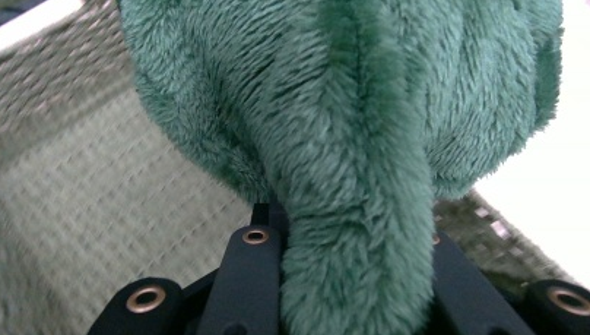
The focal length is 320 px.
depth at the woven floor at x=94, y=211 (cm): 28
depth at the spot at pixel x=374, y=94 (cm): 7
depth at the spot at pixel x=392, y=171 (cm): 6
